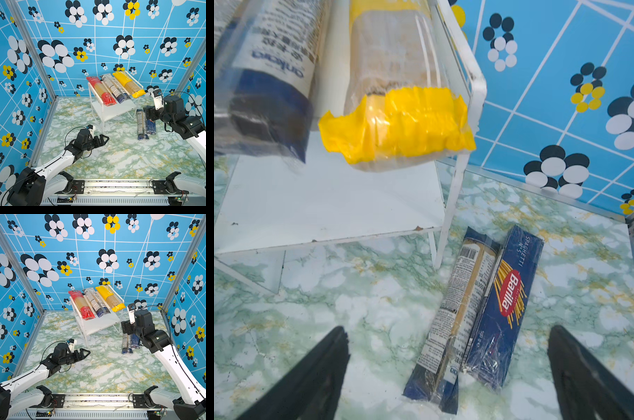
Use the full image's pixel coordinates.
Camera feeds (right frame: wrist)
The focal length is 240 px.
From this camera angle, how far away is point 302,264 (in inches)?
18.16

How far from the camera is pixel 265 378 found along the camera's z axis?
0.375m

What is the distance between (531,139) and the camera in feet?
1.667

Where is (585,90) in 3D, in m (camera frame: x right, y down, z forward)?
(0.296, -0.206, 0.397)

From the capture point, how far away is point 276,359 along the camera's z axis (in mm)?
387

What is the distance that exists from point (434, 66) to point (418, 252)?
37.7 cm

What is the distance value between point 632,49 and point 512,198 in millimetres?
325

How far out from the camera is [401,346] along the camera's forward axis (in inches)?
15.52

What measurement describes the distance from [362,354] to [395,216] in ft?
0.731

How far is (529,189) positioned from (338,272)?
0.477m

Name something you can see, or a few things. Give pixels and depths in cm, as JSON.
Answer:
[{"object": "navy Barilla box", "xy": [504, 309], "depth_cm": 38.4}]

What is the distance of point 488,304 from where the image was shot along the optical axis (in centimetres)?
39.4

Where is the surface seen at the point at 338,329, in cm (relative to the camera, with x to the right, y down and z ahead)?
(-3.0, 4.1, 9.0)

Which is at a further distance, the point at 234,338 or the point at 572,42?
the point at 234,338

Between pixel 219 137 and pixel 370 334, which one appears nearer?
pixel 219 137

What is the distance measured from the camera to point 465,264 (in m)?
0.435

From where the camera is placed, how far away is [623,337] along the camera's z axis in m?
0.403

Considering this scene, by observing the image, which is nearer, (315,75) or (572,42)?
(315,75)
